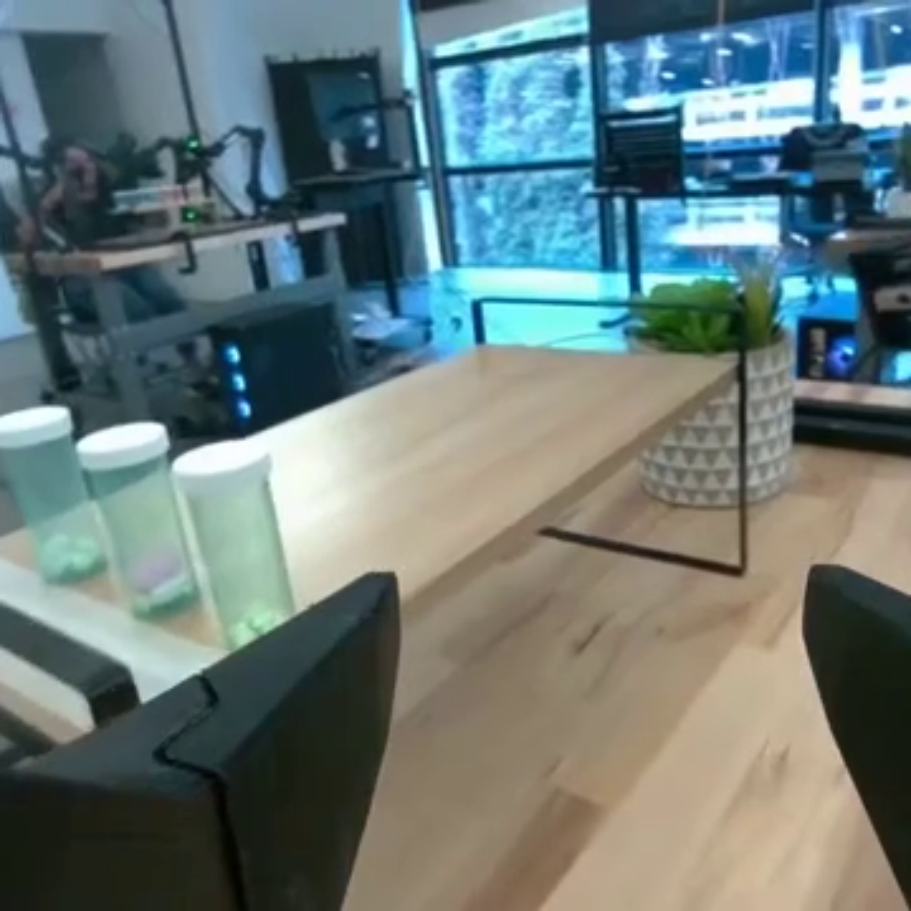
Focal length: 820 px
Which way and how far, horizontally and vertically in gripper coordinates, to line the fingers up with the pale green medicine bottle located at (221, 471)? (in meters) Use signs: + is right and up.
[-0.096, -0.026]
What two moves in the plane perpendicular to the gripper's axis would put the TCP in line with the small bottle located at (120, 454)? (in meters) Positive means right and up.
[-0.138, -0.030]
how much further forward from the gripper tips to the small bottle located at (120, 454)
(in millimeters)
146
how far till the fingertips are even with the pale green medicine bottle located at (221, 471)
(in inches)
4.7
